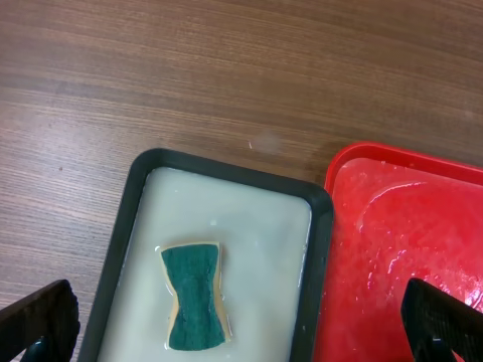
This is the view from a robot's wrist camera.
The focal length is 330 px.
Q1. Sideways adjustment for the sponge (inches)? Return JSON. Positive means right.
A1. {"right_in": -1.4}

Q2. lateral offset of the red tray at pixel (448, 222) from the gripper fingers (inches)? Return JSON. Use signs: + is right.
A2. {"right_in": 8.8}

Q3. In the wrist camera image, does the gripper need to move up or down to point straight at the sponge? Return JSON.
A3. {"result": "down"}

